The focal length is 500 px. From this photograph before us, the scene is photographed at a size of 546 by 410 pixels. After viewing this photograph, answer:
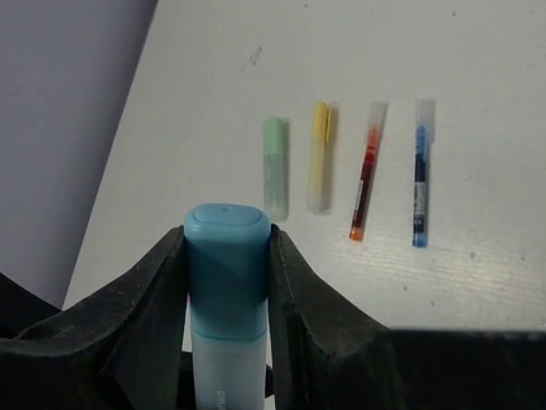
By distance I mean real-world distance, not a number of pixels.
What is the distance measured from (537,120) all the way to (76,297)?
623 mm

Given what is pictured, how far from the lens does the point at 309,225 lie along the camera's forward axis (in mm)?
519

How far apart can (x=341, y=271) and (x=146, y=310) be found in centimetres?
41.0

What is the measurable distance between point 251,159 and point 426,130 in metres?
0.207

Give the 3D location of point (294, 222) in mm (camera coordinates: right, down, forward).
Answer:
(22, 18, 530)

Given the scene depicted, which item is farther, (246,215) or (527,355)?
(246,215)

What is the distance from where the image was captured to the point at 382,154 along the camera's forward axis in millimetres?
492

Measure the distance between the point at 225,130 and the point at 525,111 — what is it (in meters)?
0.340

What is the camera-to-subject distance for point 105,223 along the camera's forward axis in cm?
72.0

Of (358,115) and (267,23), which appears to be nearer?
(358,115)

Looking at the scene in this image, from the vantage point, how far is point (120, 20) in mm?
803

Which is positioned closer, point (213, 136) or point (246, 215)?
point (246, 215)

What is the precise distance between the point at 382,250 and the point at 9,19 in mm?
593

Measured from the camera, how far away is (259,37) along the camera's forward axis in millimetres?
633

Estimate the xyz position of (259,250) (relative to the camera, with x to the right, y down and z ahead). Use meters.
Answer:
(-0.004, 0.012, 0.135)

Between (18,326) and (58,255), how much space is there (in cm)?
63.6

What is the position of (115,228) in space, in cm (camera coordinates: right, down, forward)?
(-22.6, 3.4, 70.3)

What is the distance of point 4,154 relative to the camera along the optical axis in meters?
0.678

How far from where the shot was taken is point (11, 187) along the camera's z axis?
0.691 m

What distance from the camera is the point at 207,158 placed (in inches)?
24.80

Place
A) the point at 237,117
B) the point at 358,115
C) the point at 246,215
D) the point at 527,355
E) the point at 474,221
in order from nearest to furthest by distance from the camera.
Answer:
the point at 527,355 → the point at 246,215 → the point at 474,221 → the point at 358,115 → the point at 237,117

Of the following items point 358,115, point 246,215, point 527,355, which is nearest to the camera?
point 527,355

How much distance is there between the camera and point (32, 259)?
0.727m
